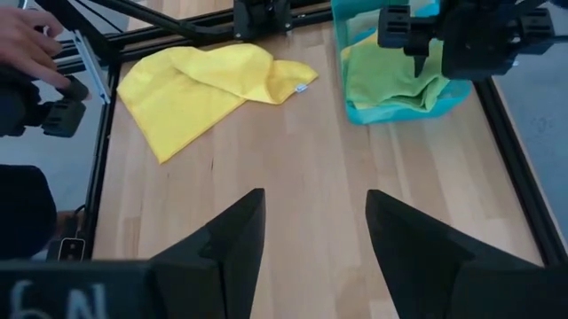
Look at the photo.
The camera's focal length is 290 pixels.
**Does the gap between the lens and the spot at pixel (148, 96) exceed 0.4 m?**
Yes

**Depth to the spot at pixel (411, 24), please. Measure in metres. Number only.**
0.340

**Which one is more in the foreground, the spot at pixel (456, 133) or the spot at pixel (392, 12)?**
spot at pixel (392, 12)

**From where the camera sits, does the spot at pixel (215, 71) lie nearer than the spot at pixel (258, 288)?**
No

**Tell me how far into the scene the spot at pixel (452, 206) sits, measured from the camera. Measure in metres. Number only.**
0.440

